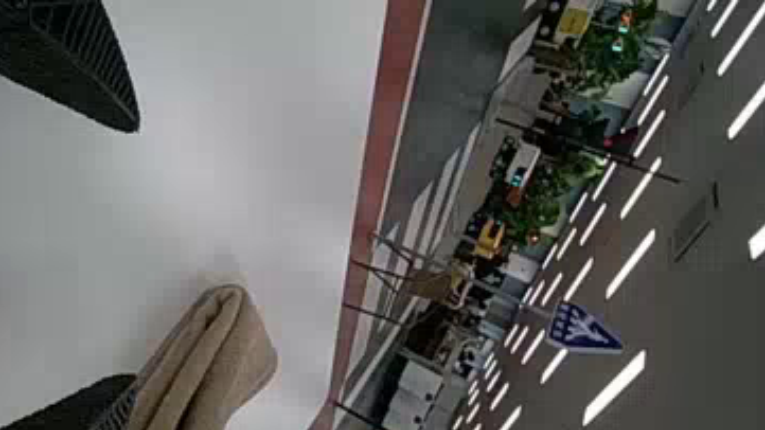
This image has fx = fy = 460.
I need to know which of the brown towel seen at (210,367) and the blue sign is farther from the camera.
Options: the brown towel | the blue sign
the blue sign
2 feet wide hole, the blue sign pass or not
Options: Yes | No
Yes
